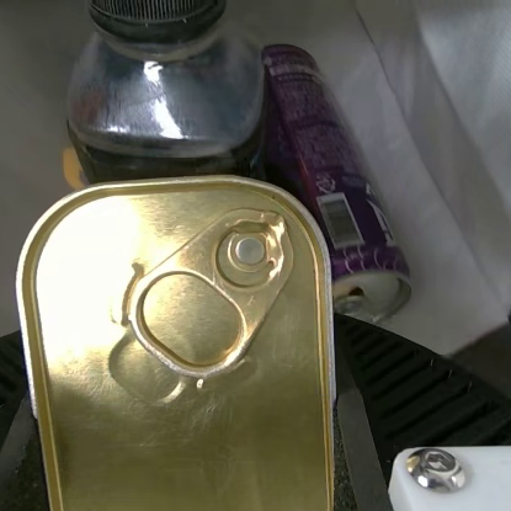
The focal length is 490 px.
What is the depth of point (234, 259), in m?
0.085
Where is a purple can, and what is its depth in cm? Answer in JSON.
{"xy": [313, 163], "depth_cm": 21.4}
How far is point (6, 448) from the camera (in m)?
0.076
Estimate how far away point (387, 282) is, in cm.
19.3
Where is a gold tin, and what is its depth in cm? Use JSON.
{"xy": [176, 304], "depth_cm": 8.5}
